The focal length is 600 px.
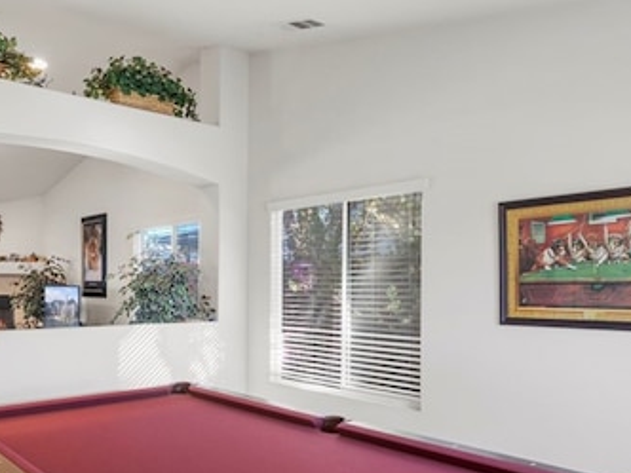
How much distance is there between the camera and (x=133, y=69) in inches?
172

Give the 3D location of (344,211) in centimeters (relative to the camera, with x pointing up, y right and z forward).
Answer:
(17, 20, 435)

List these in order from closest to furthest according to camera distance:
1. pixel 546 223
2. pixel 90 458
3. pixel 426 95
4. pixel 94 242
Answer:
1. pixel 90 458
2. pixel 546 223
3. pixel 426 95
4. pixel 94 242

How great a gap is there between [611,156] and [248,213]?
282 cm

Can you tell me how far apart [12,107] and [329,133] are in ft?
7.04

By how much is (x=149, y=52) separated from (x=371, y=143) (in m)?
2.20

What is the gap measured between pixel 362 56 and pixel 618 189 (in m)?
1.98

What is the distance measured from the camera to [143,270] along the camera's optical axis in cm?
517

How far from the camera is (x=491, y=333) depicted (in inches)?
137

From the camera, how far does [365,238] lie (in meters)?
4.24

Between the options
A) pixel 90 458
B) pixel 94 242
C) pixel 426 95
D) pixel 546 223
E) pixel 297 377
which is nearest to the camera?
pixel 90 458

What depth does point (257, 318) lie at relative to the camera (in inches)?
193

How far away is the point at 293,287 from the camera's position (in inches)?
186

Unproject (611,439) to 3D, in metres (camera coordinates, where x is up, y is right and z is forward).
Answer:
(-1.01, 1.46, 2.99)

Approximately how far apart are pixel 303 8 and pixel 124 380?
2.80 meters

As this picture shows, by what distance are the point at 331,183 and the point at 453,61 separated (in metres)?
1.18

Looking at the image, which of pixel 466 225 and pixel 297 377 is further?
pixel 297 377

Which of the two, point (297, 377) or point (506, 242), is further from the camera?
point (297, 377)

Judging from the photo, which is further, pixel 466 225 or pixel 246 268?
pixel 246 268

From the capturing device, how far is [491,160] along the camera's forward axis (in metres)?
3.54

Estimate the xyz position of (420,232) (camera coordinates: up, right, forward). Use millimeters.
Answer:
(15, 661, 3853)

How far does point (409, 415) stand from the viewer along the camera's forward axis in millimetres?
3828

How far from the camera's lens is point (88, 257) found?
282 inches
